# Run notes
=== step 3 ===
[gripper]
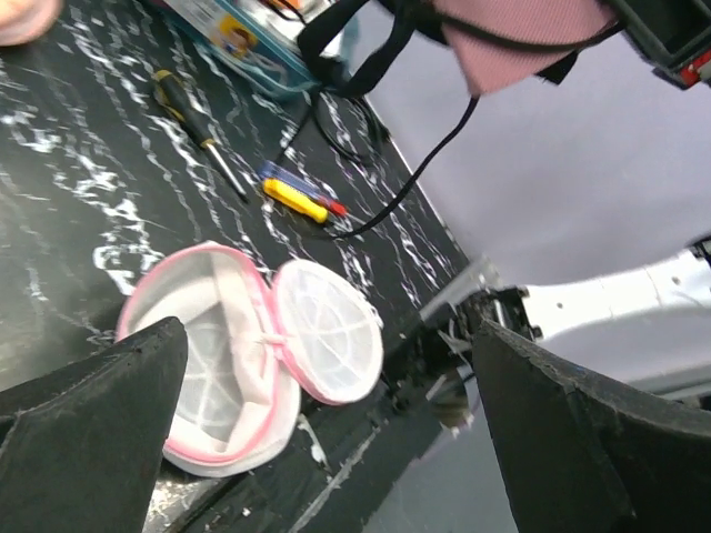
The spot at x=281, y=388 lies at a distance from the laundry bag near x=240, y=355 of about five centimetres.
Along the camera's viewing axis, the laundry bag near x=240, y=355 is forty centimetres out.
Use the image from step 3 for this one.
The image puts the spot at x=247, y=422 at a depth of thirty-seven centimetres.
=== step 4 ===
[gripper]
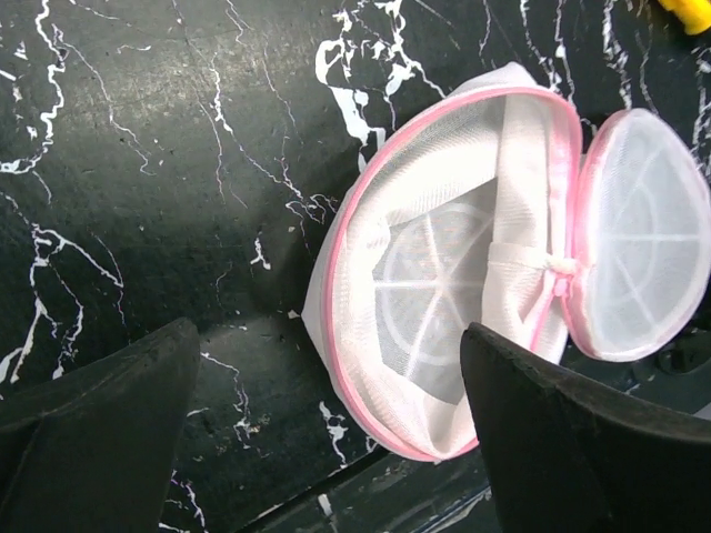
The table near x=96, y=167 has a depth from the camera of nineteen centimetres.
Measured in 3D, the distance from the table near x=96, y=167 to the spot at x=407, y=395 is seventeen centimetres.
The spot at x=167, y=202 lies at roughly twenty-one centimetres from the camera.
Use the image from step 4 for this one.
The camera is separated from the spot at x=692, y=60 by thirty-four centimetres.
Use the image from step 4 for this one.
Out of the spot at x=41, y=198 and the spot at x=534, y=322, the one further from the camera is the spot at x=534, y=322.
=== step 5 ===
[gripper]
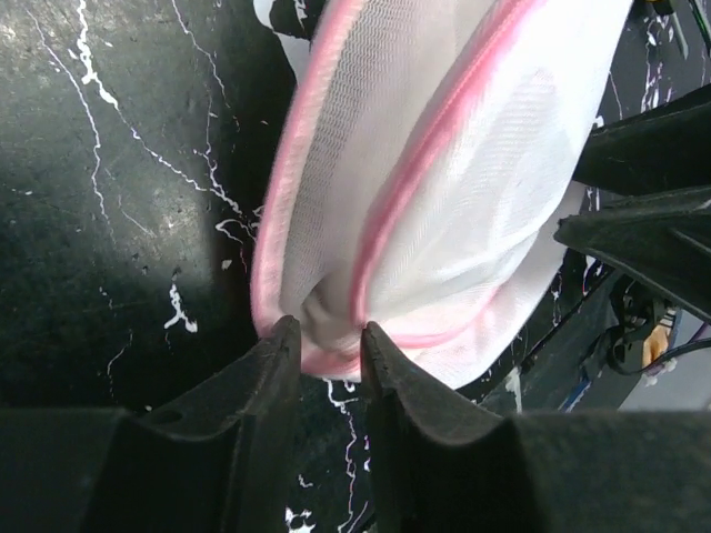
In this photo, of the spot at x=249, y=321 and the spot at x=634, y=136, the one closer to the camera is the spot at x=249, y=321.
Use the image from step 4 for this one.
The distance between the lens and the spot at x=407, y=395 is twenty-three centimetres.
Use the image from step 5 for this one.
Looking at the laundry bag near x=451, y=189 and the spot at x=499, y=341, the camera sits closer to the laundry bag near x=451, y=189.
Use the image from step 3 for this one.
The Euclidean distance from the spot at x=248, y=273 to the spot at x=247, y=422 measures thirteen centimetres.
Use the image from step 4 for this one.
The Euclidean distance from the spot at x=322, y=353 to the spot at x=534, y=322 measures twelve centimetres.
